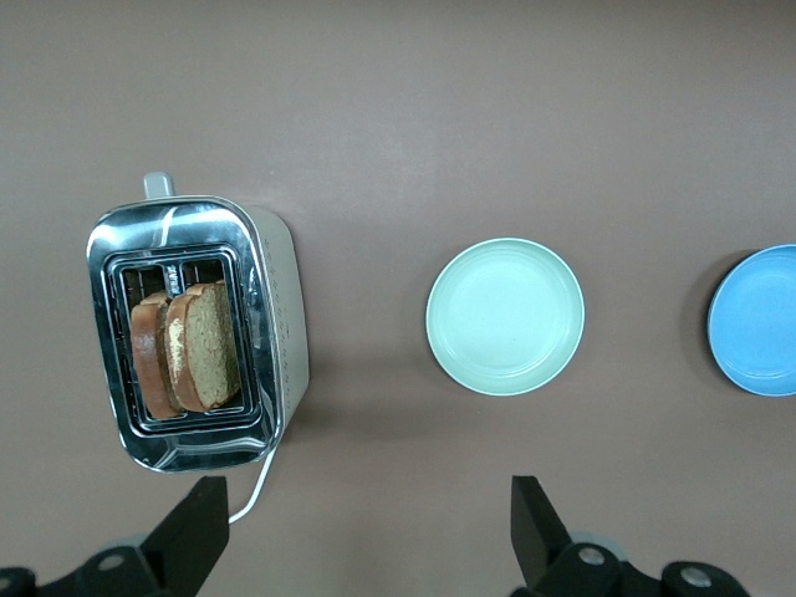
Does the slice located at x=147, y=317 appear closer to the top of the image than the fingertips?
Yes.
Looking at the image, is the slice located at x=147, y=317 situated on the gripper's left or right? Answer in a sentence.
Horizontally, the slice located at x=147, y=317 is offset from the gripper to the left.
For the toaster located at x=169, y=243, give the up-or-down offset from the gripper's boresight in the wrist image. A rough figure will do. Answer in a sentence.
On the wrist cam picture, the toaster is away from where the fingers aim, vertically, by 9 cm up.
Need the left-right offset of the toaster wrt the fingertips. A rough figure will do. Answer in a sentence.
To be in line with the toaster, the fingertips should slide 19 cm left.
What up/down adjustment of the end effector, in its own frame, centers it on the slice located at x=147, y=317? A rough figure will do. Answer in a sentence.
Relative to where the jaws point in the wrist view, the slice located at x=147, y=317 is 3 cm up.
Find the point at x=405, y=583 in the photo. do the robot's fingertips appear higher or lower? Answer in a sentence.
The robot's fingertips are higher in the photo.
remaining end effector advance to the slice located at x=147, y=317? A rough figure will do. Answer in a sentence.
The slice located at x=147, y=317 lies ahead of the gripper tips, along the gripper axis, by 23 cm.
